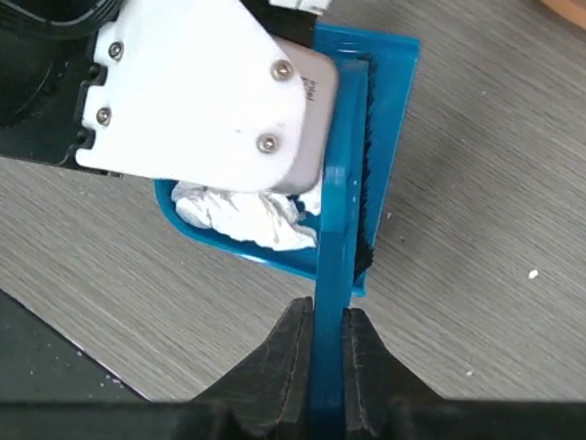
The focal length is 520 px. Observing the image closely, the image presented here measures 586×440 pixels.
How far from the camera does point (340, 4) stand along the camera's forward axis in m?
0.28

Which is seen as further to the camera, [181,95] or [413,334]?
[413,334]

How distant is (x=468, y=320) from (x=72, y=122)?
0.674 ft

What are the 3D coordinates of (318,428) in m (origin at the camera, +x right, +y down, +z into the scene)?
(0.006, 0.045, 0.109)

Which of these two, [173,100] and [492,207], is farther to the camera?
[492,207]

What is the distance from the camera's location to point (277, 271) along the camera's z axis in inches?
11.42

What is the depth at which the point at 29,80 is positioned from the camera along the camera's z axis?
0.16m

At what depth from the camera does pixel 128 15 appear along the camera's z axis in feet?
0.53

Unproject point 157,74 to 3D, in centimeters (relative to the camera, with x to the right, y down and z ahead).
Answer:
(-3.7, -4.0, 15.1)

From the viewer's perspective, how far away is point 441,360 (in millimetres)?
270

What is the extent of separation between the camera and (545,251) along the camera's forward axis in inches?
10.06

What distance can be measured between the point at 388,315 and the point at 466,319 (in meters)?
0.04

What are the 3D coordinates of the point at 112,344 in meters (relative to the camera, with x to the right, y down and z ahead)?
(-0.107, 0.075, 0.317)

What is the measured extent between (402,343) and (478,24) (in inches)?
6.63

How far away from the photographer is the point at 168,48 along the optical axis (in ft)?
0.49

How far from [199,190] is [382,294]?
0.11m

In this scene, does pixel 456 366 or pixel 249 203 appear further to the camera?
pixel 456 366

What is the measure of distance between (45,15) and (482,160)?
19.8 centimetres

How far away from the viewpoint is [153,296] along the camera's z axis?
1.013ft

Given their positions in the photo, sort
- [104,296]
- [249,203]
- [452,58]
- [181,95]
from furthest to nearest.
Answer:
[104,296] → [452,58] → [249,203] → [181,95]

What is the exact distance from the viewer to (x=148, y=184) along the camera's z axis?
306 mm

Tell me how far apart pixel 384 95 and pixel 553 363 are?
16.2cm

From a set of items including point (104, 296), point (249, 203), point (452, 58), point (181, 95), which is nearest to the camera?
point (181, 95)
